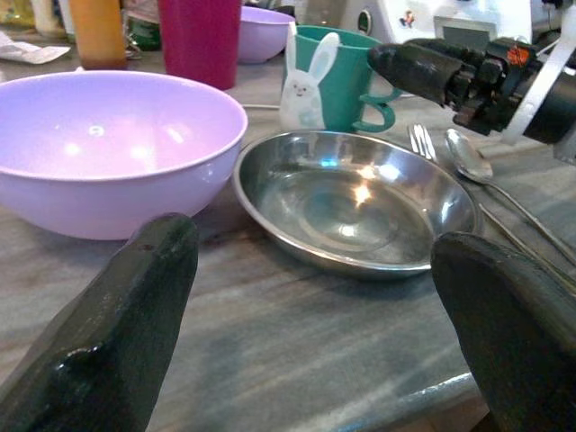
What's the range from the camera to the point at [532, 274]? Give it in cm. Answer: ~7.0 cm.
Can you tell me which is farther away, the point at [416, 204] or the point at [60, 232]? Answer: The point at [416, 204].
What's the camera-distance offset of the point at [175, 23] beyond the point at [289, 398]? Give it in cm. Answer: ~22.7 cm.
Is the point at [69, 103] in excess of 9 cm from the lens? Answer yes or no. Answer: Yes.
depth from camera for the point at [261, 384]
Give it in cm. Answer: ~15.0 cm.
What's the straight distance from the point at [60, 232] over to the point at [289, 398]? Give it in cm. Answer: ~13.0 cm.
